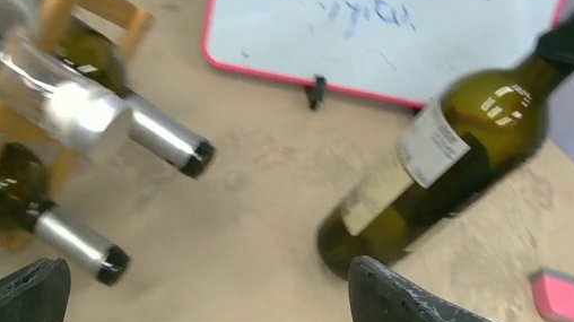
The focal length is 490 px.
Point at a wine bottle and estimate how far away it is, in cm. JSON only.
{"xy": [476, 131], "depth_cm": 31.0}
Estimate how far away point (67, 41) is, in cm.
32.7
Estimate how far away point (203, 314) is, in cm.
43.2
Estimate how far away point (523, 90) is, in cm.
29.8
